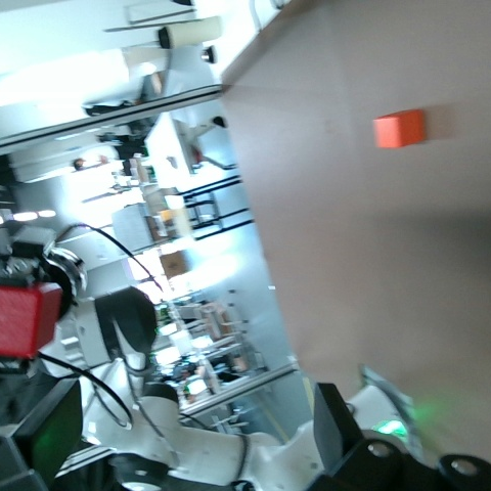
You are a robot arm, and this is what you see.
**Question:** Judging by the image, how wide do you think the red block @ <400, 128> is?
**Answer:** 2.0 inches.

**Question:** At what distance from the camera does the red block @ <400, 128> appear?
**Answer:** 24.4 inches.

